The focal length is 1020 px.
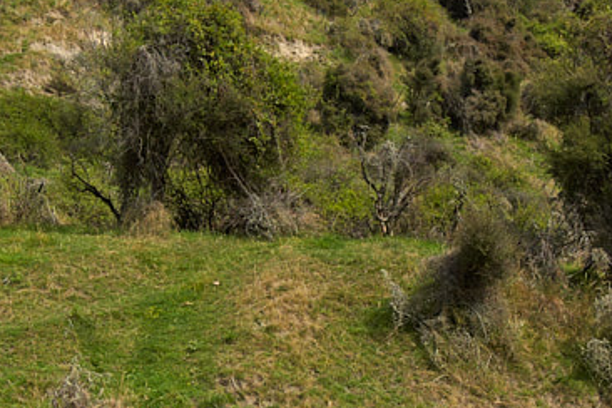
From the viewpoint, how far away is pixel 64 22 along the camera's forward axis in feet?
153

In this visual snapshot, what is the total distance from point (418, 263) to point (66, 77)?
860 inches

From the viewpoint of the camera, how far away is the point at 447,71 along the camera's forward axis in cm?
5251

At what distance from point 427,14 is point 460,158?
16367 millimetres

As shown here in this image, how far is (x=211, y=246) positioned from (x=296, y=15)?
2941 cm

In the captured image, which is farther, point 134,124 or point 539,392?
point 134,124

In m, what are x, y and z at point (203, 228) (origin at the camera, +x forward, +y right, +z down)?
(30.32, -3.03, 0.72)

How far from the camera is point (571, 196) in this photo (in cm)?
2773

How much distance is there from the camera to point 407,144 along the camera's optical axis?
112ft

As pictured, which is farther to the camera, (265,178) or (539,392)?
(265,178)

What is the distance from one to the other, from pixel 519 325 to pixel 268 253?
6.76m

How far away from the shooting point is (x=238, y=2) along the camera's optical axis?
5049cm

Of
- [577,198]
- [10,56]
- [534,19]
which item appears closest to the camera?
[577,198]

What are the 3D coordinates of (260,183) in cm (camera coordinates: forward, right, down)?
(3050, -136, -62)

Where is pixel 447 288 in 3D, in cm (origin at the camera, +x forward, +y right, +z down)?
(2354, 328, 196)

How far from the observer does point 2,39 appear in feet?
145

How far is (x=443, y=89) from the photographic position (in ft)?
164

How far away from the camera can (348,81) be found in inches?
1799

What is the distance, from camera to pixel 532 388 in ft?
74.3

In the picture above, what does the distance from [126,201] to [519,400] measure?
13544mm

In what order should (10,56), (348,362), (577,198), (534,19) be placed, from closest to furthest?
(348,362) → (577,198) → (10,56) → (534,19)

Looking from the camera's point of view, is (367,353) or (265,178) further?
(265,178)

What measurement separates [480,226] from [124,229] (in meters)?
10.8
